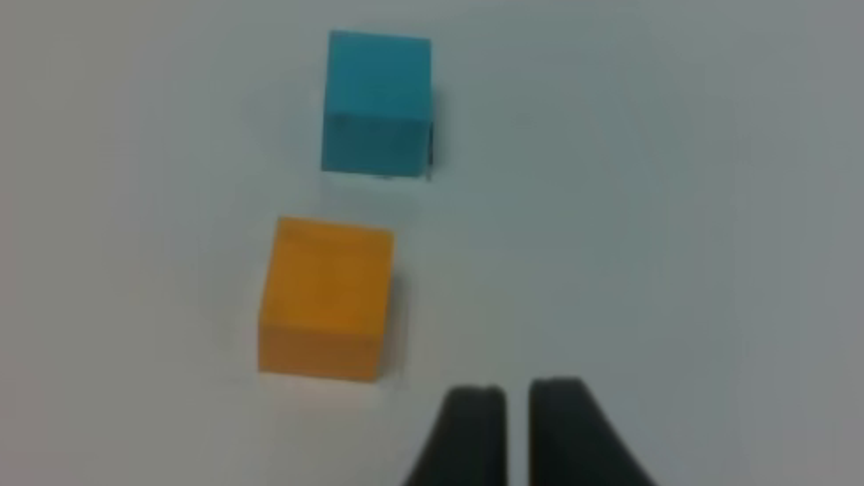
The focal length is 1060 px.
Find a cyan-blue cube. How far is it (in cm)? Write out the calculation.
Location: (380, 75)
Edges: (374, 173), (384, 36)
Apparent span = √((384 − 374)² + (173 − 36)²) = 137 px
Real span ≈ 5.4 cm
Distance = focal length × real span / apparent span = 1060 × 5.4 / 137 = 41.8 cm
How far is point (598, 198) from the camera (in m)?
0.434
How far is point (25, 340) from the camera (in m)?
0.366
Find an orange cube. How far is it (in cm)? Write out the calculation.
Location: (324, 301)
Edges: (314, 375), (334, 225)
Apparent span = √((334 − 314)² + (375 − 225)²) = 151 px
Real span ≈ 5.3 cm
Distance = focal length × real span / apparent span = 1060 × 5.3 / 151 = 37.2 cm
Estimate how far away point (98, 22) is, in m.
0.451
